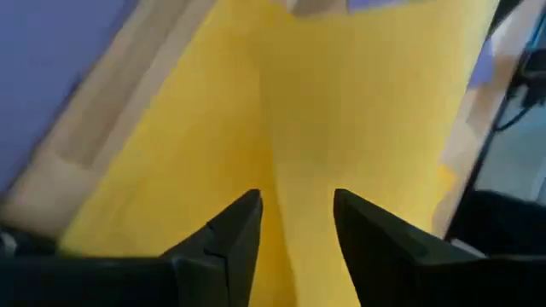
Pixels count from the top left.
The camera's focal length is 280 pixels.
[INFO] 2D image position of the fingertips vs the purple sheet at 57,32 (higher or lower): Lower.
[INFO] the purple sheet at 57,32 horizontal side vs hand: Left.
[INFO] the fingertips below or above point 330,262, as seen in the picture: Above.
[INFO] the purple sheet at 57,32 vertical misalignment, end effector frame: Up 0.069 meters.
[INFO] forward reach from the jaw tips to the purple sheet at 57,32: 0.085 meters.
